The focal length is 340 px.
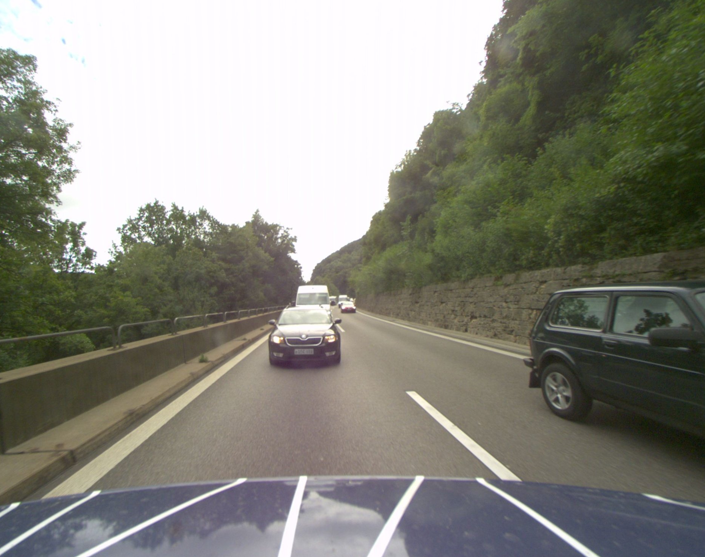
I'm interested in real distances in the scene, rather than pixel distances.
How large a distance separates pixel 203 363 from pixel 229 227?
32.4m

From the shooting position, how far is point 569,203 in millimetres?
9798

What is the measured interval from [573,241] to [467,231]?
5.64m

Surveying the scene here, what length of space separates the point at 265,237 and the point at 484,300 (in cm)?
4638

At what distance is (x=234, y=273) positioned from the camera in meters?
33.3

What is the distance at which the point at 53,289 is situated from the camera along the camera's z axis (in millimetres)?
9998

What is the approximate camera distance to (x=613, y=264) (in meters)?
9.06

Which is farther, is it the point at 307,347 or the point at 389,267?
the point at 389,267

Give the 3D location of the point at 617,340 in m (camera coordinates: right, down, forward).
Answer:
(3.00, 0.74, 4.41)

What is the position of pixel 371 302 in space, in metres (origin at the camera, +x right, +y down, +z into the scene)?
(2.03, 3.08, 43.00)

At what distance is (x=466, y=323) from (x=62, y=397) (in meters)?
13.8

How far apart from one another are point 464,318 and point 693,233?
28.1ft

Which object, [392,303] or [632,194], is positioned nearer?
[632,194]

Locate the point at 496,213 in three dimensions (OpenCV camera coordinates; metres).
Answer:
(5.14, -2.33, 13.83)

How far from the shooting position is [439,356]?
9.86 metres

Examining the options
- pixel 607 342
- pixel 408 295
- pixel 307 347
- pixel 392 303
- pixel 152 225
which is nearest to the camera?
pixel 607 342

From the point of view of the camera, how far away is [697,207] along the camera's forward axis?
26.1 feet

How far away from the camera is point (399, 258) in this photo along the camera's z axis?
2974 centimetres

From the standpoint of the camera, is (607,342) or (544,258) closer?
(607,342)

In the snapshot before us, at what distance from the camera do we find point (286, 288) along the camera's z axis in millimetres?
69229

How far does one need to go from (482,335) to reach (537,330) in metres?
1.75

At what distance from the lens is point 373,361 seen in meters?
9.22

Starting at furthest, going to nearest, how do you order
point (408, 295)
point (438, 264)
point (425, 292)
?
point (408, 295), point (425, 292), point (438, 264)
